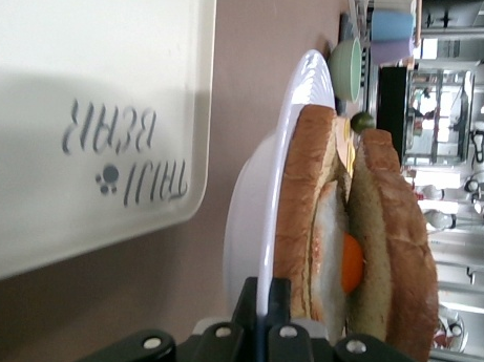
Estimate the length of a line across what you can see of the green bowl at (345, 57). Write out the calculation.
Real size ~ 11.8 cm
Edges: (343, 98), (345, 40)
Size in pixels = sqrt((345 - 343)**2 + (98 - 40)**2) = 58 px
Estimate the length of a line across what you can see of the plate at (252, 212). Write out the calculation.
Real size ~ 13.8 cm
Edges: (231, 310), (315, 51)
Size in pixels = sqrt((315 - 231)**2 + (310 - 51)**2) = 272 px
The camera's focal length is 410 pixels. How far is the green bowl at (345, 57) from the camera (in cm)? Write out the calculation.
Depth = focal length * real size / size in pixels = 410 * 11.8 / 58 = 83.4 cm
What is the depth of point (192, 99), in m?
0.34
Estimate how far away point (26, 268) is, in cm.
19.9
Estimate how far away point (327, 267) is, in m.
0.19
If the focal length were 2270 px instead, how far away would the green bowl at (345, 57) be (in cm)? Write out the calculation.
Depth = focal length * real size / size in pixels = 2270 * 11.8 / 58 = 461.8 cm
